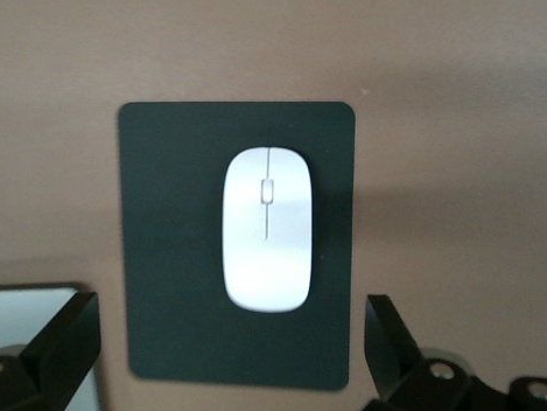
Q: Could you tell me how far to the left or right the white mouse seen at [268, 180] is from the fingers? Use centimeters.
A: Right: 1.5 cm.
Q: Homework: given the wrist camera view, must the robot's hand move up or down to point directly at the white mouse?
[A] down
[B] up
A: B
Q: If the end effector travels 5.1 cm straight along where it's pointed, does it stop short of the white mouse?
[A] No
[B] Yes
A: B
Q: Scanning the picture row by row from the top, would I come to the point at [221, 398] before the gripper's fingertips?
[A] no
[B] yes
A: A
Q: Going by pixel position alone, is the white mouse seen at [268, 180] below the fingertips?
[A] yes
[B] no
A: B
